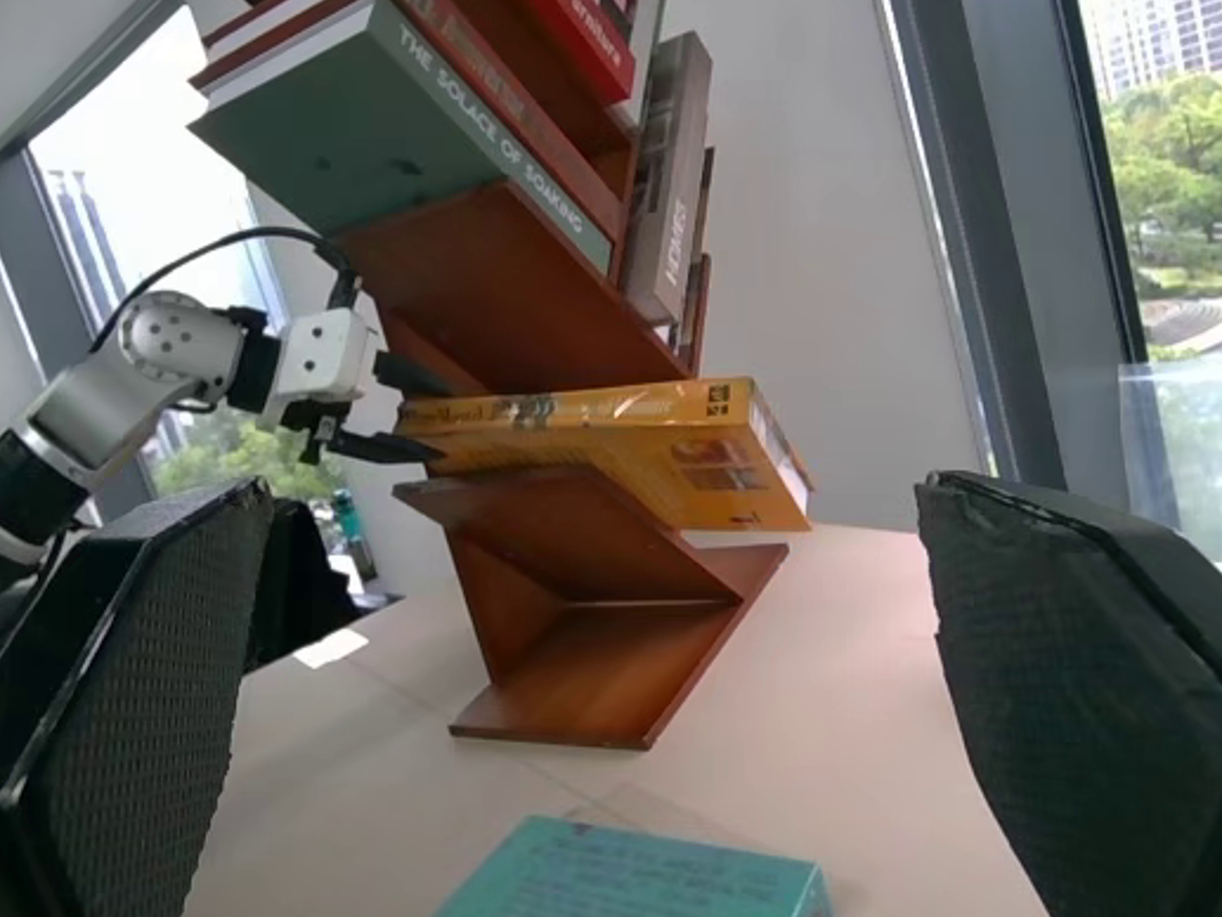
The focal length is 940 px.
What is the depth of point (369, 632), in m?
0.922
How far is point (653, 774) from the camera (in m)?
0.528
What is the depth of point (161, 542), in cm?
7.6
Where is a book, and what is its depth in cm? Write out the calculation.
Location: (700, 450)
Opposite edges: (445, 453), (795, 453)
Size in pixels = 795 - 445 = 350 px
Actual size ≈ 20.6 cm
Depth = focal length * actual size / size in pixels = 940 * 20.6 / 350 = 55.3 cm
